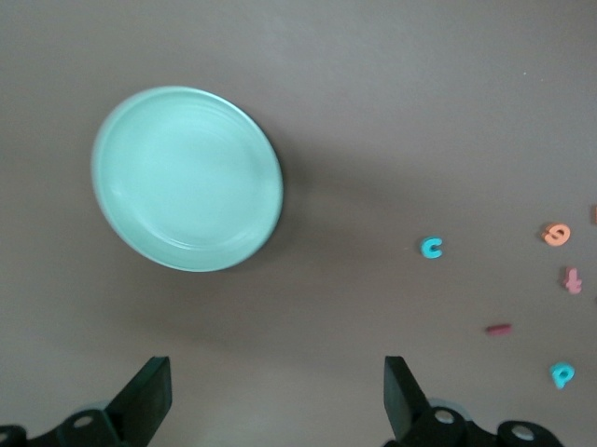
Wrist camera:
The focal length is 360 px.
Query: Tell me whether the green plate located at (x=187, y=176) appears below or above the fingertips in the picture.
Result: above
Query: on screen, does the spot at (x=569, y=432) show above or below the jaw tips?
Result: below
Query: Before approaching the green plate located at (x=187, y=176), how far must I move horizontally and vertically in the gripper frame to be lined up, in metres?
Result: 0.114m left and 0.098m up
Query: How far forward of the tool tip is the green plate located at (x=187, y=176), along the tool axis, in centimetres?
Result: 24.0cm
